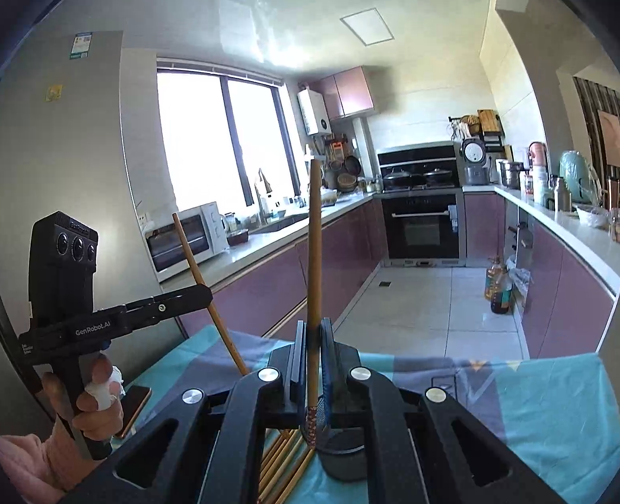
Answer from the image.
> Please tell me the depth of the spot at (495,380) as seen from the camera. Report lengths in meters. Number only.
0.24
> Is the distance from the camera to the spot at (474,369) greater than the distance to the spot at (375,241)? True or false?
False
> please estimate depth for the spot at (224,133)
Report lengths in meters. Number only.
1.64
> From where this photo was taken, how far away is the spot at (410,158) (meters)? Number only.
2.25
